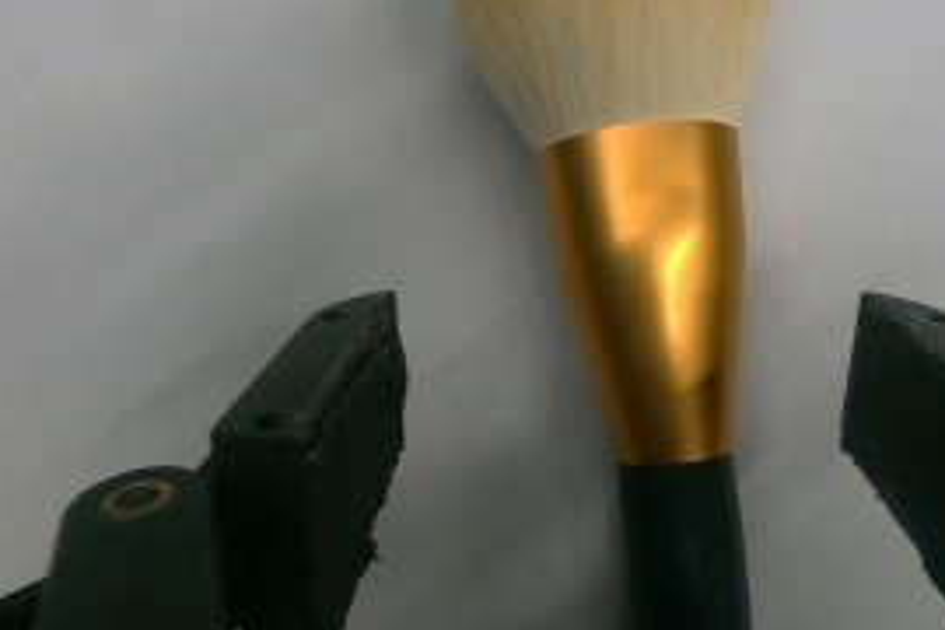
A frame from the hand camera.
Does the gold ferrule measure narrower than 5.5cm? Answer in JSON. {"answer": true}
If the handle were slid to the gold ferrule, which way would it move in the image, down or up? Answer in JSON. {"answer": "up"}
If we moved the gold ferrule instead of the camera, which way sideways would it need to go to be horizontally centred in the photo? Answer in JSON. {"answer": "left"}
